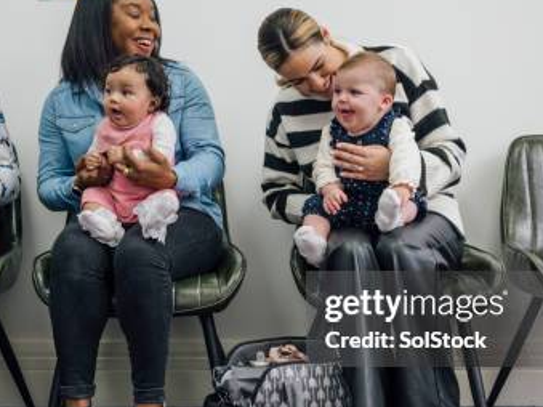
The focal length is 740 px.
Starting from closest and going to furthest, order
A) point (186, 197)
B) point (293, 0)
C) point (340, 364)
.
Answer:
point (340, 364)
point (186, 197)
point (293, 0)

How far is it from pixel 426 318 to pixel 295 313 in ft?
2.95

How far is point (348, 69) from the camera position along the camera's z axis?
1773 millimetres

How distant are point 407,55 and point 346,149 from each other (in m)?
0.38

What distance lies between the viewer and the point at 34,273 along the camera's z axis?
6.20 ft

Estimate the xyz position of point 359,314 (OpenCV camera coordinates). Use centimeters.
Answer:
(19, 24, 160)

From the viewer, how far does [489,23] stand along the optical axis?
2.49 metres

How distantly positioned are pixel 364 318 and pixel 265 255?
0.93 metres

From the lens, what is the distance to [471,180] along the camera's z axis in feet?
8.24

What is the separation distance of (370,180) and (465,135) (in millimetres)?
848

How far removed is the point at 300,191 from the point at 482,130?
0.80m

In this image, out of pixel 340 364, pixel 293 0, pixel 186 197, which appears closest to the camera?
pixel 340 364

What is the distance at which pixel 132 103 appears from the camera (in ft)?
6.04

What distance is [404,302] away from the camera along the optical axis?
1632 millimetres

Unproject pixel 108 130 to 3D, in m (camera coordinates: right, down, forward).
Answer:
(-0.42, -0.19, 1.90)

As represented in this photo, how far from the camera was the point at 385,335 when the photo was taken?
158cm

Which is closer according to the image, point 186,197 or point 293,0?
point 186,197

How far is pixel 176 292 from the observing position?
5.91 feet

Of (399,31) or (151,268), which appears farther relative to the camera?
(399,31)

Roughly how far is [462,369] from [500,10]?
119 centimetres

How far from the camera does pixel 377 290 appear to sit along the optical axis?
1.64m

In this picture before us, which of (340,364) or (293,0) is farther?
(293,0)

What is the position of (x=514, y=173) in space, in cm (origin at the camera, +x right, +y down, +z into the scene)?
(76, -9, 239)
